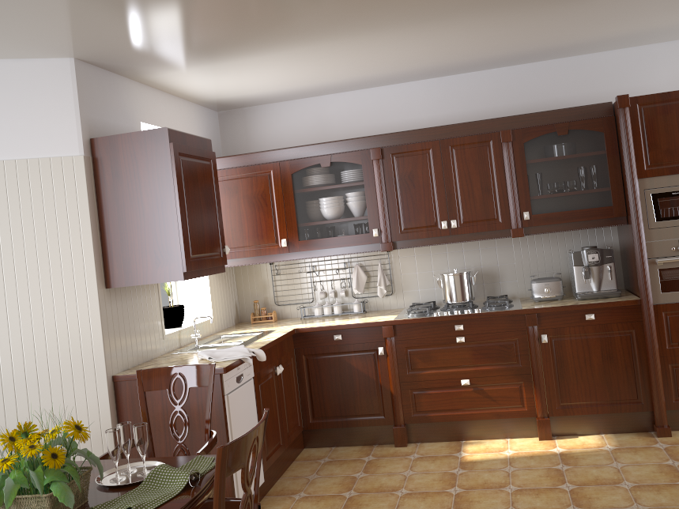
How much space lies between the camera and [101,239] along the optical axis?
142 inches

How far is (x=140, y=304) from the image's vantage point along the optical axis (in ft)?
13.0

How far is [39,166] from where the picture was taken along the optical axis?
3459mm

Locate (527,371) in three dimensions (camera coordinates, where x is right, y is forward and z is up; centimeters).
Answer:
(117, 438, -72)

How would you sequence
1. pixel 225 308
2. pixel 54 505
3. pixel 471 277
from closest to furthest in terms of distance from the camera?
pixel 54 505, pixel 471 277, pixel 225 308

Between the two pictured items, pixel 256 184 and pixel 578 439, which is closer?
pixel 578 439

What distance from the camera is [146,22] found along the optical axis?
3103mm

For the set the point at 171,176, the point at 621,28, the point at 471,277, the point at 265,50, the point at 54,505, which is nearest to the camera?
the point at 54,505

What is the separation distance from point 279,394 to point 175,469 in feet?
7.66

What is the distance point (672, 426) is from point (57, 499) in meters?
3.67

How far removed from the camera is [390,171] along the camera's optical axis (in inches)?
182

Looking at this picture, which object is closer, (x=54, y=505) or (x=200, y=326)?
(x=54, y=505)

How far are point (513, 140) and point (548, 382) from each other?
1.54 meters

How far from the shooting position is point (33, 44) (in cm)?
324

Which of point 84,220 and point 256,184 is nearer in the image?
point 84,220

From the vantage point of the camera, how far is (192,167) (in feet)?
12.2

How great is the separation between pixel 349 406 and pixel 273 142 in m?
2.03

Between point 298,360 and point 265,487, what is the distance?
94cm

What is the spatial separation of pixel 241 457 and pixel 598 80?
3994 mm

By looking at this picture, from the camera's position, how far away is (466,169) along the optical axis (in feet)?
14.8

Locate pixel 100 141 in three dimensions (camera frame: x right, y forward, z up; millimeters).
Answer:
(-1229, 3586, 585)

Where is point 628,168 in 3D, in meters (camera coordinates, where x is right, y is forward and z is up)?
(1.72, 4.12, 0.51)

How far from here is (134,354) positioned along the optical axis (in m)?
3.84
